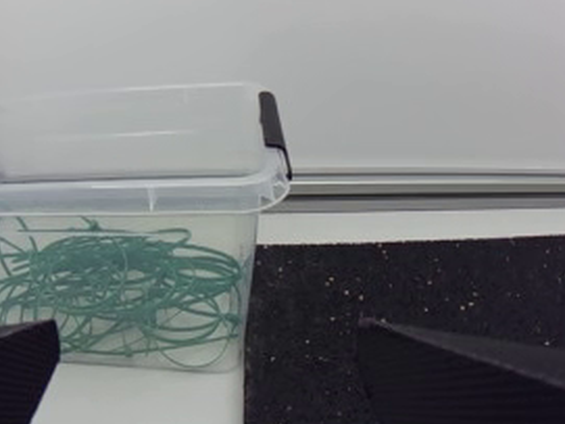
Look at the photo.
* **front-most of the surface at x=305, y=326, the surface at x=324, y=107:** the surface at x=305, y=326
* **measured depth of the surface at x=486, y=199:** 0.574 metres
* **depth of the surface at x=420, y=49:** 0.515 metres
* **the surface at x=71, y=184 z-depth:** 0.238 metres
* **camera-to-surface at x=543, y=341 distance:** 0.361 metres
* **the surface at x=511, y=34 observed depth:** 0.510 metres
